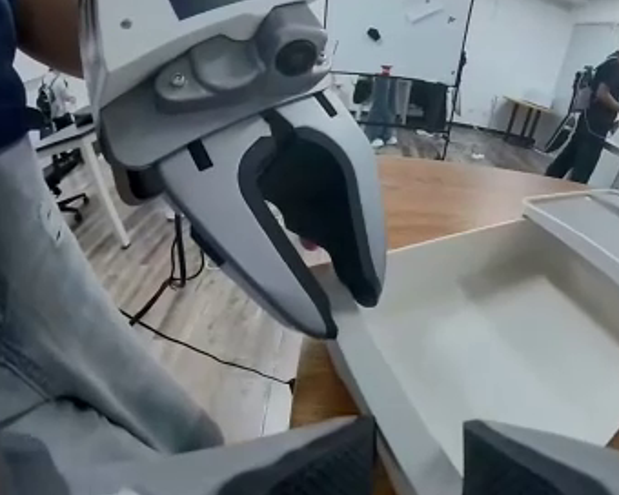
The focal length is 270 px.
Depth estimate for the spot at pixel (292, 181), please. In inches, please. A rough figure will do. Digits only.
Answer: 6
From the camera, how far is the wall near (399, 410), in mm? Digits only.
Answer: 104
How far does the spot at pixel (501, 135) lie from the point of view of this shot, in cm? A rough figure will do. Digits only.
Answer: 395
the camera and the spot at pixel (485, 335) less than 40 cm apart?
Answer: Yes
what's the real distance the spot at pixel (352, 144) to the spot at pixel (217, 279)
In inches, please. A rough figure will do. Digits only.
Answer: 59
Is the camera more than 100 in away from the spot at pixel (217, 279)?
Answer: No
